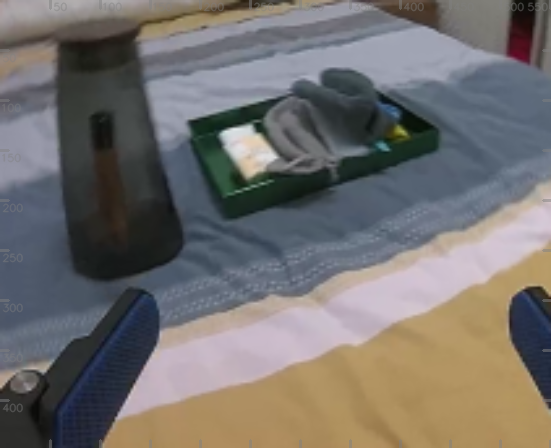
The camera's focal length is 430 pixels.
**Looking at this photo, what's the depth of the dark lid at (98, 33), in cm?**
~40.4 centimeters.

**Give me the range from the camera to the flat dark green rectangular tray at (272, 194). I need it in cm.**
~56.2 centimeters.

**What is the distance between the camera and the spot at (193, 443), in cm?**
~33.2 centimeters.

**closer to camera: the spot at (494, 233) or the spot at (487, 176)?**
The spot at (494, 233).

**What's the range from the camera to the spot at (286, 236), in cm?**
~51.8 centimeters.

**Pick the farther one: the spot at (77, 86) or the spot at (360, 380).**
The spot at (77, 86).

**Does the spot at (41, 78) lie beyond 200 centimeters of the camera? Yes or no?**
No.

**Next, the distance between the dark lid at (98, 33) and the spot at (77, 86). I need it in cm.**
~6.3 centimeters.

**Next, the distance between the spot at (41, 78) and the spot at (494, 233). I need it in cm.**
~123.1 centimeters.

